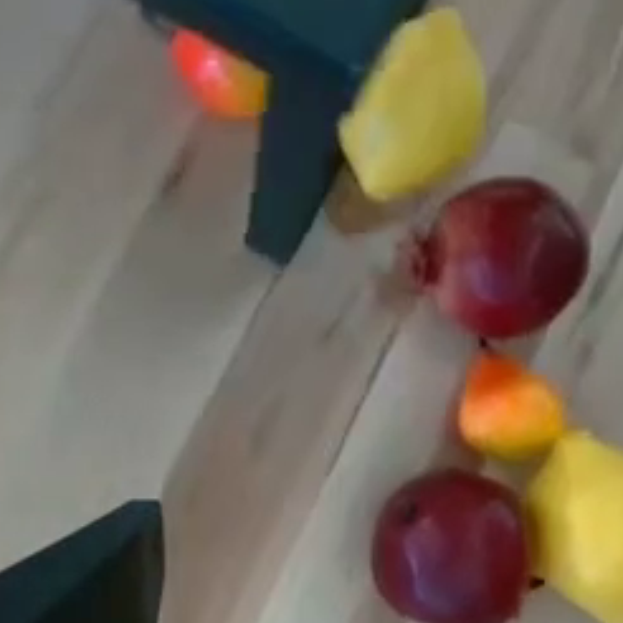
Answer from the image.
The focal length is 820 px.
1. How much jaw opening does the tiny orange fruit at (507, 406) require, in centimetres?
3.1 centimetres.
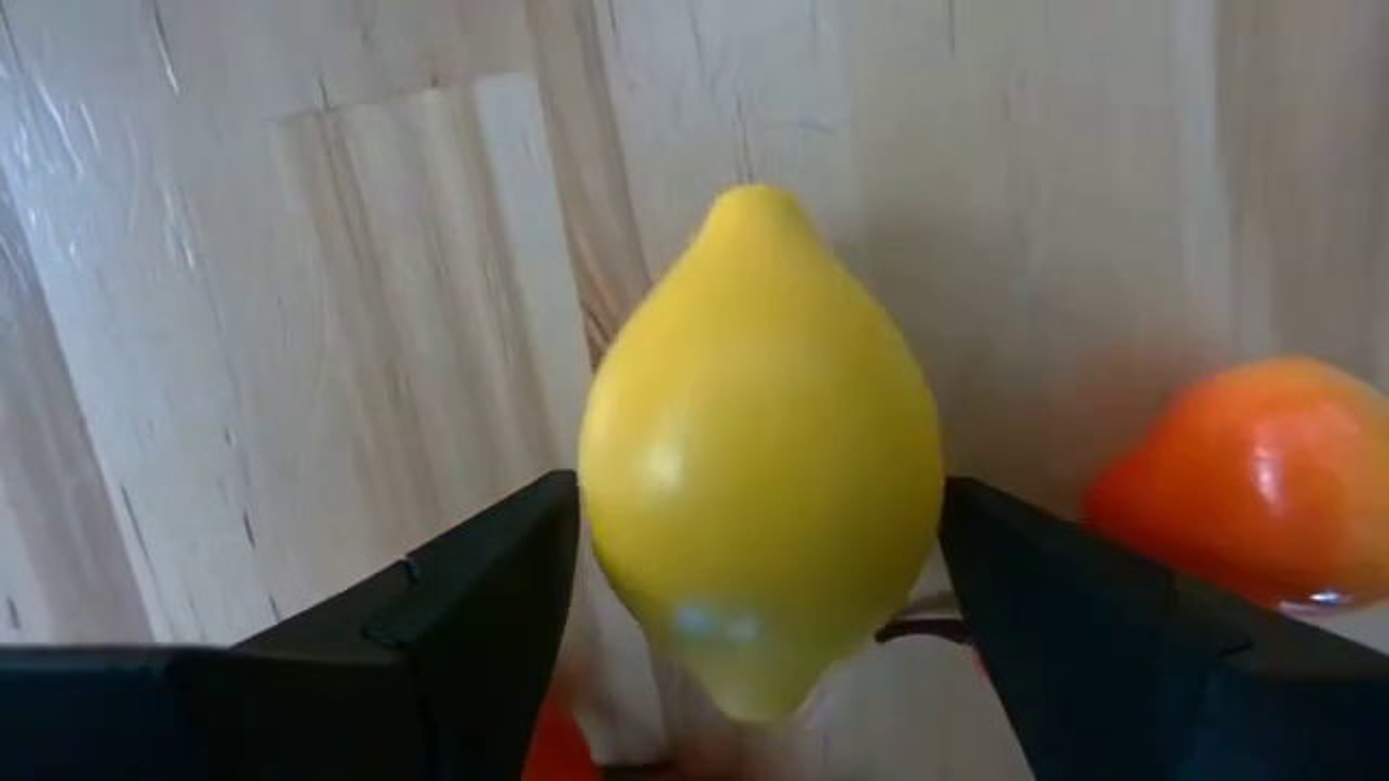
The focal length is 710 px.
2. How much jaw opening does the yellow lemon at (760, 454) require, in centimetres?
4.7 centimetres.
